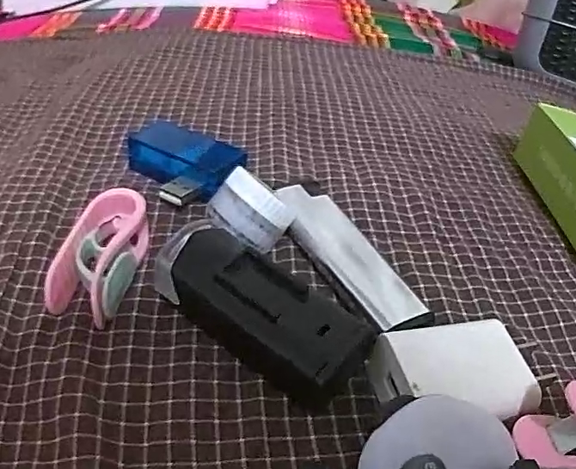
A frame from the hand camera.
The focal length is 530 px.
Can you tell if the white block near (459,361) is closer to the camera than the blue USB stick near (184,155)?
yes

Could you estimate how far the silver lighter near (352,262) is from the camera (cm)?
17.5 cm

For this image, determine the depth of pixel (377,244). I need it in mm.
198 mm

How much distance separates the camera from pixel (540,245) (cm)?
21.2 cm

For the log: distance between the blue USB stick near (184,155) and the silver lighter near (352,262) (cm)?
8.1 cm

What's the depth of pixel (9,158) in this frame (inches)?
8.7 in

